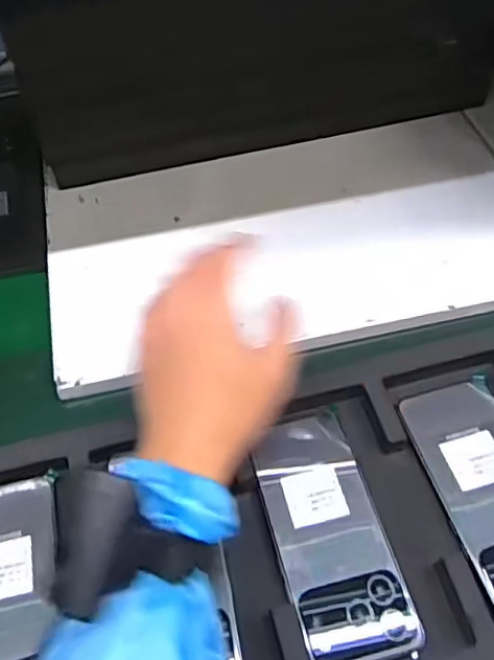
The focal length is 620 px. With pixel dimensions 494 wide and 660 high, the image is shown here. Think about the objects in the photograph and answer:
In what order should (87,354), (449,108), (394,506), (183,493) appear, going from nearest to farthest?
(183,493), (394,506), (87,354), (449,108)

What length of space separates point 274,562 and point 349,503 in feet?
0.22

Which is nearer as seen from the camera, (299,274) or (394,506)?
(394,506)

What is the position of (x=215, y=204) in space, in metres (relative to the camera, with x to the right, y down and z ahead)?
(-0.033, -0.130, 0.625)

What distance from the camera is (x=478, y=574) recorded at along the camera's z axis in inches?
17.44

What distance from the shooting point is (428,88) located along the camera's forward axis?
66.3 centimetres

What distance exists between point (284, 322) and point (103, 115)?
33.5 cm

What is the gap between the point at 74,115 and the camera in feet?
1.98

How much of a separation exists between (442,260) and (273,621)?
1.148 ft

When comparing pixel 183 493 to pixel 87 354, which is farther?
pixel 87 354

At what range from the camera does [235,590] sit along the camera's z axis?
0.44m

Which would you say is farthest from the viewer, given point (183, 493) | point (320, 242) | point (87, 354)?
point (320, 242)

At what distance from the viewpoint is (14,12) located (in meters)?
0.54

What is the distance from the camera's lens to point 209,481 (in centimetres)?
36.2

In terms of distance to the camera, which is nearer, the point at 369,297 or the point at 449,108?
the point at 369,297

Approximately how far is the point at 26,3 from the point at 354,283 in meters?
0.41

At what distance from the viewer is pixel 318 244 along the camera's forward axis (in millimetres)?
588

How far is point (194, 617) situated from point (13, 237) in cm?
40.6

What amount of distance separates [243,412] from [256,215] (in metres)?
0.29

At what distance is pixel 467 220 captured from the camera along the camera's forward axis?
25.09 inches

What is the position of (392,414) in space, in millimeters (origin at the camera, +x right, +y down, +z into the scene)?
(111, 63, 498)

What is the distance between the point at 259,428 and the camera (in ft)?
1.24

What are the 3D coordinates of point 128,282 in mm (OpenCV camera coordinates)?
(-111, -45, 573)
